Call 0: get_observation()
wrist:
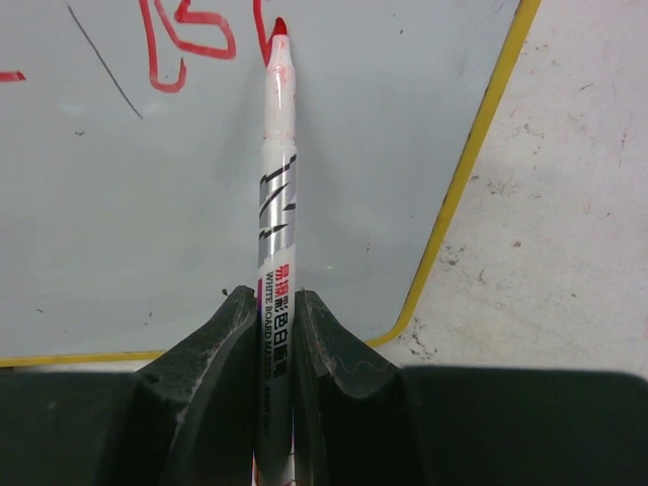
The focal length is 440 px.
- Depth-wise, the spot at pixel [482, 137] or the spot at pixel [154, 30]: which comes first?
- the spot at pixel [154, 30]
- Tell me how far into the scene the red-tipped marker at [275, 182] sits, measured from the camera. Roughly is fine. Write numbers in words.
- eleven centimetres
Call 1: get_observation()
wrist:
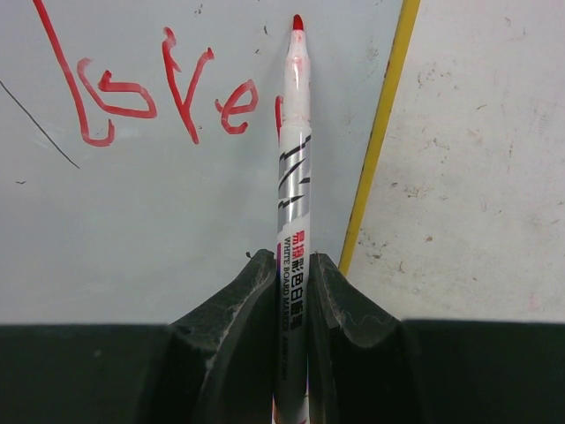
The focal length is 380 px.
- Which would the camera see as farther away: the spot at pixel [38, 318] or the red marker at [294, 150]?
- the spot at pixel [38, 318]
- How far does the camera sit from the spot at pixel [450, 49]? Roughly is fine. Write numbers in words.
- thirty centimetres
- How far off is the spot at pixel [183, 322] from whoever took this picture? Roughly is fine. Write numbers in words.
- eight centimetres
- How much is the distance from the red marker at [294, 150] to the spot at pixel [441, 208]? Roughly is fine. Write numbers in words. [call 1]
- nineteen centimetres
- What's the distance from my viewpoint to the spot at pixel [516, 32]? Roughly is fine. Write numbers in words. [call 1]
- thirty centimetres
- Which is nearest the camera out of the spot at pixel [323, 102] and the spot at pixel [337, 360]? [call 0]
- the spot at pixel [337, 360]
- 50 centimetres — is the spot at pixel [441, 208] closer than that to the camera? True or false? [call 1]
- true
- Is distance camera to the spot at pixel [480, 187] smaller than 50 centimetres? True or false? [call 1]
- true
